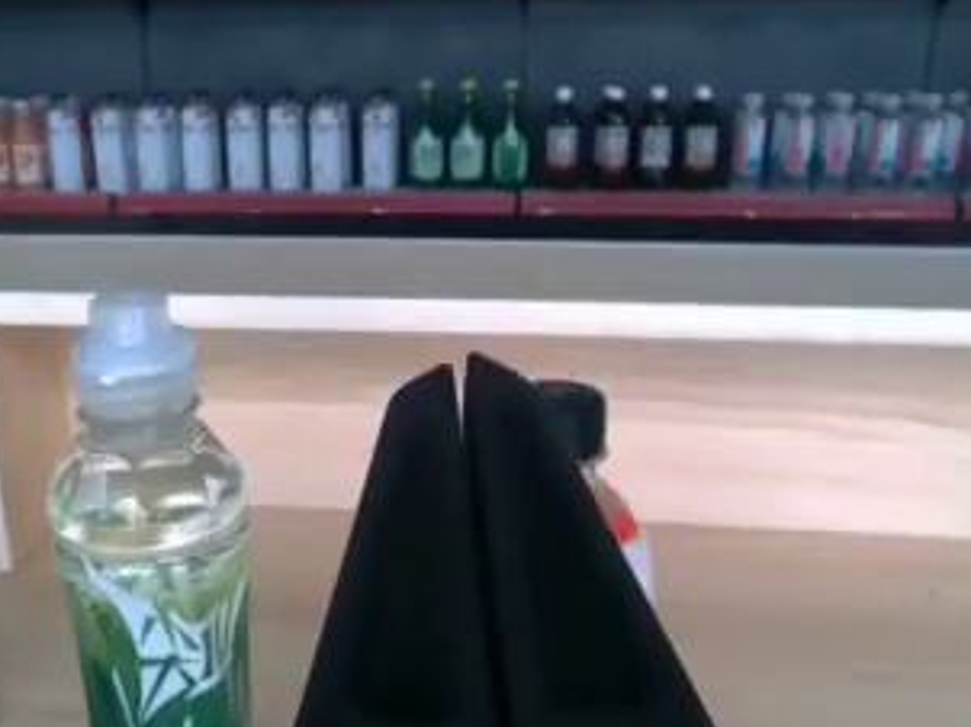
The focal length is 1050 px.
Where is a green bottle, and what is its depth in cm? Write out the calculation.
Location: (152, 619)
Opposite edges: (71, 608), (248, 597)
Size in pixels = √((248 − 71)² + (608 − 597)²) = 177 px
Actual size ≈ 5.2 cm
Depth = focal length × actual size / size in pixels = 1050 × 5.2 / 177 = 30.8 cm
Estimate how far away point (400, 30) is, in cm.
210.9
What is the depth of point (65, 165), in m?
2.113
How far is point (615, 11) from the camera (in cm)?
204.4
